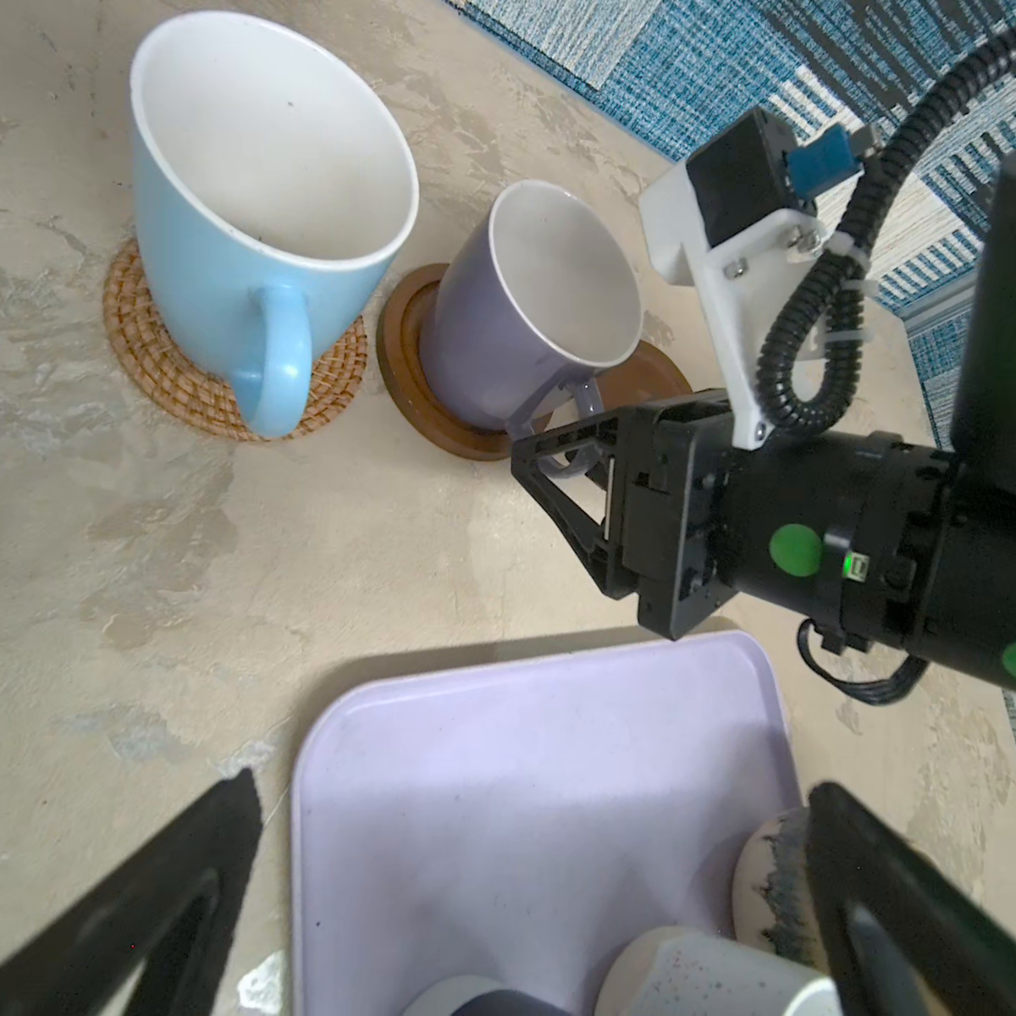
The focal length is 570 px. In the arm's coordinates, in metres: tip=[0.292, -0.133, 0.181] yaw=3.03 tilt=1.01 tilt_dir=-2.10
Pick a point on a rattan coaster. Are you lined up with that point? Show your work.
Rattan coaster: pixel (197, 396)
Going straight down, the gripper lands at: (297, 789)
Error right in the picture: about -0.061 m
Error up in the picture: about 0.139 m
Picture right, in the arm's axes = (cos(yaw), sin(yaw)) = (cos(3.03), sin(3.03)) = (-0.994, 0.111)
Picture up, in the arm's axes = (-sin(yaw), cos(yaw)) = (-0.111, -0.994)
Move = error right * picture right + error up * picture up = -0.061 * (-0.994, 0.111) + 0.139 * (-0.111, -0.994) = (0.045, -0.145) m
Target = tip + move = (0.292, -0.133) + (0.045, -0.145) = (0.337, -0.278) m
Length of the move = sqrt(0.045^2 + (-0.145)^2) = 0.152 m
Lined up (within 0.02 m)? 0.152 >= 0.02, so no
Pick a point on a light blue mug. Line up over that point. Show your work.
Light blue mug: pixel (276, 184)
Going straight down, the gripper lands at: (297, 789)
Error right in the picture: about -0.053 m
Error up in the picture: about 0.200 m
Picture right, in the arm's axes = (cos(yaw), sin(yaw)) = (cos(3.03), sin(3.03)) = (-0.994, 0.111)
Picture up, in the arm's axes = (-sin(yaw), cos(yaw)) = (-0.111, -0.994)
Move = error right * picture right + error up * picture up = -0.053 * (-0.994, 0.111) + 0.200 * (-0.111, -0.994) = (0.030, -0.205) m
Target = tip + move = (0.292, -0.133) + (0.030, -0.205) = (0.322, -0.338) m
Length of the move = sqrt(0.030^2 + (-0.205)^2) = 0.207 m
Lined up before moving (within 0.02 m)? 0.207 >= 0.02, so no
